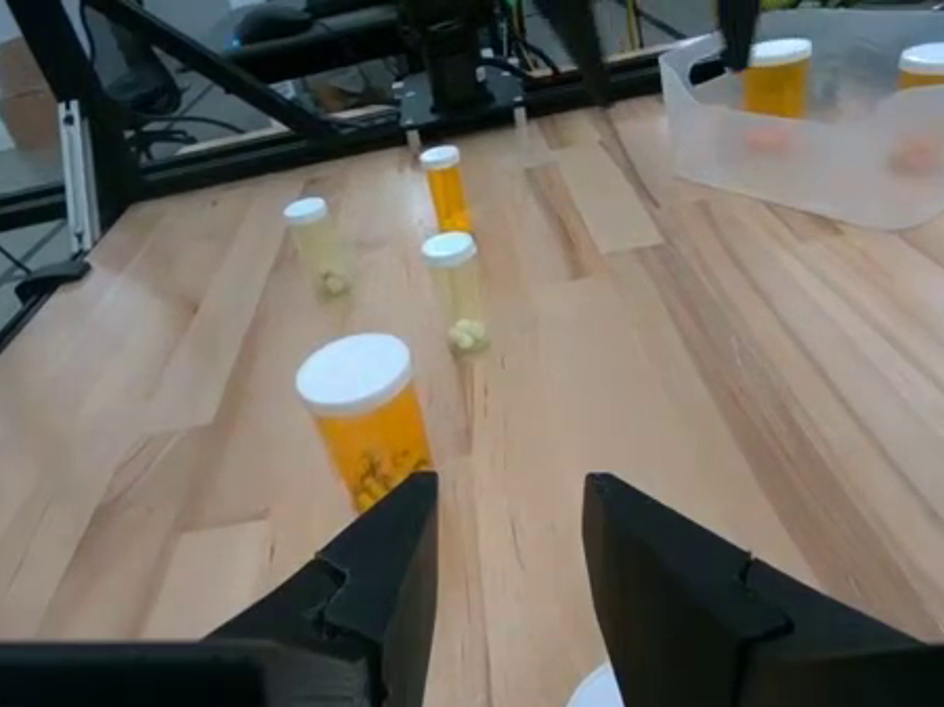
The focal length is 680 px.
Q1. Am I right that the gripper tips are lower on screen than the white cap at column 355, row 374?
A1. Yes.

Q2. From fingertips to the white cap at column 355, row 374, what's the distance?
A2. The fingertips are 6.1in from the white cap at column 355, row 374.

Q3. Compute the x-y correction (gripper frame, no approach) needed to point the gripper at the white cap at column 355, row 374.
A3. To line the gripper up with the white cap at column 355, row 374 in its own frame, it should move 1.9in to the left and 1.3in down.

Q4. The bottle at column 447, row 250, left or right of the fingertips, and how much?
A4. Just about 0.6in to the left.

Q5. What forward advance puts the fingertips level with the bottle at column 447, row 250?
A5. Close to 9.5in.

